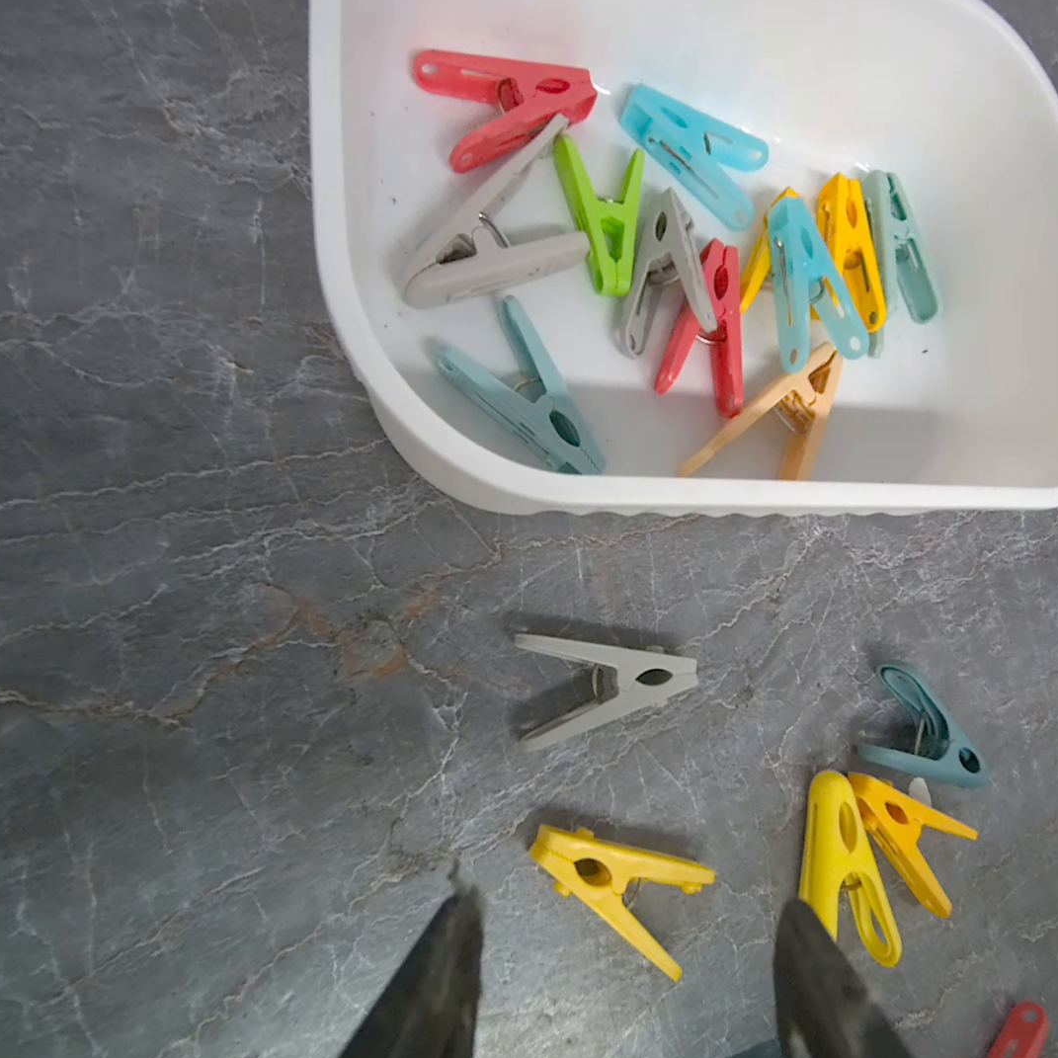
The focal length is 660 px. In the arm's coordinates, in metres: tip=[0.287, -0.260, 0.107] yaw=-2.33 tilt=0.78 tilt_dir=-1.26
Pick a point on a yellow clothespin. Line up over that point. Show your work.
Yellow clothespin: at (582, 866)
Going straight down, the gripper lands at: (470, 814)
Error right in the image ≈ 0.032 m
Error up in the image ≈ -0.015 m
Image right, in the arm's axes = (cos(yaw), sin(yaw)) = (cos(-2.33), sin(-2.33)) = (-0.688, -0.725)
Image up, in the arm's axes = (-sin(yaw), cos(yaw)) = (0.725, -0.688)
Move = error right · image right + error up · image up = 0.032 · (-0.688, -0.725) + (-0.015) · (0.725, -0.688) = (-0.033, -0.013) m
New position = tip + move = (0.287, -0.260) + (-0.033, -0.013) = (0.254, -0.273) m
Distance to move = √((-0.033)² + (-0.013)²) = 0.035 m
Lined up before moving (within 0.02 m)? 0.035 ≥ 0.02, so no
